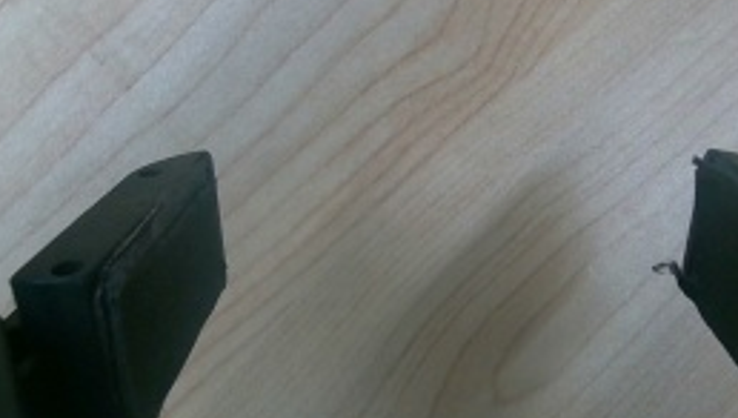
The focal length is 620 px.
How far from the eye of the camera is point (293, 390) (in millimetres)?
132

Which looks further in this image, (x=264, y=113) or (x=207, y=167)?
(x=264, y=113)

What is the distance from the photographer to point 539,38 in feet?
0.429

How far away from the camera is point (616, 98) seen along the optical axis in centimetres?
13.0

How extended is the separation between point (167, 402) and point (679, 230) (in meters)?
0.115

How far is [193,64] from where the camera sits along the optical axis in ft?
0.438

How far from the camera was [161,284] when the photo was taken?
0.272 feet

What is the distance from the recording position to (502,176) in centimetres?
13.1

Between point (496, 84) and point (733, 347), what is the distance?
0.069 m

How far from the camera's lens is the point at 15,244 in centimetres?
13.5

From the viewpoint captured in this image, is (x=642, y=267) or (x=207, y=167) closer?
(x=207, y=167)

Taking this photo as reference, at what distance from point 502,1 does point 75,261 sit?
0.099 metres

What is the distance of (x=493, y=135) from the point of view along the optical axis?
13.1 cm

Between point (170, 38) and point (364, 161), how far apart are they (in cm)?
4.9

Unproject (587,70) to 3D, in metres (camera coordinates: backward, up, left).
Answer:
(-0.130, 0.030, -0.047)

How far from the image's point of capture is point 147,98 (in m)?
0.134

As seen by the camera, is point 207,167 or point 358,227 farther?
point 358,227

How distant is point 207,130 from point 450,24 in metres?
0.056

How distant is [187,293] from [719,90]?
4.54 inches

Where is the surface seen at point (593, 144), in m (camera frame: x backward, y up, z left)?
(-0.130, 0.014, -0.048)

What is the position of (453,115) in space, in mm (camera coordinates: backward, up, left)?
(-131, 20, -18)
